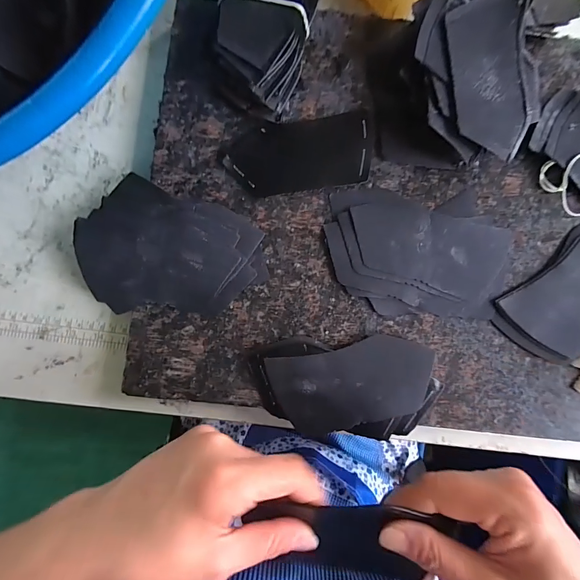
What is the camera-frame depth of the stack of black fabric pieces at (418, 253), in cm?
28.6
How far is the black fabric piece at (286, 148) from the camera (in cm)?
29.0
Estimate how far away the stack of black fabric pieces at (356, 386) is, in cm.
27.6
